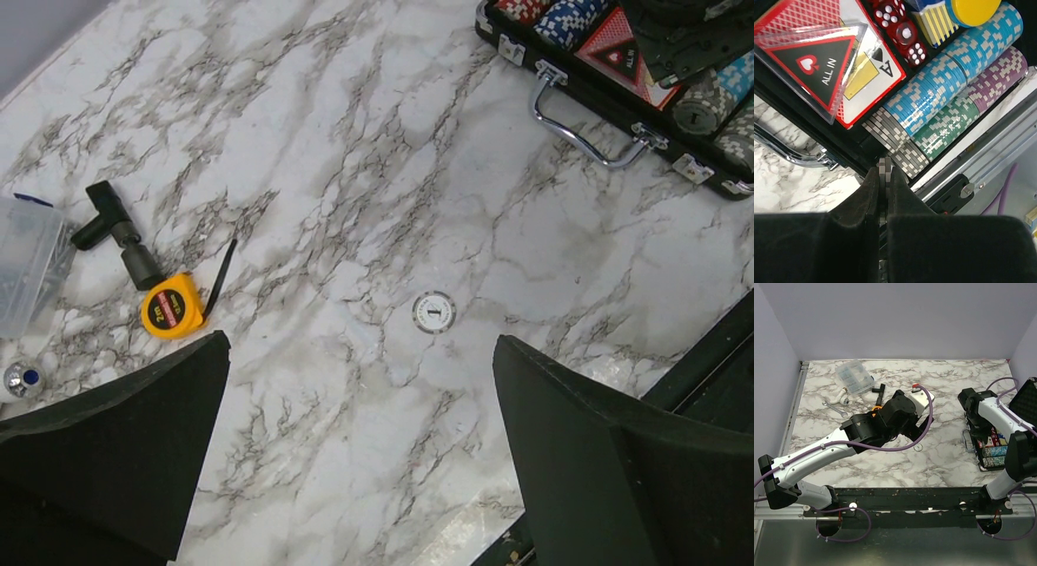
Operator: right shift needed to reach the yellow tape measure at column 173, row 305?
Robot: No
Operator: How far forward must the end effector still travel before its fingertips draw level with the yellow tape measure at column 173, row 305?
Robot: 0.19 meters
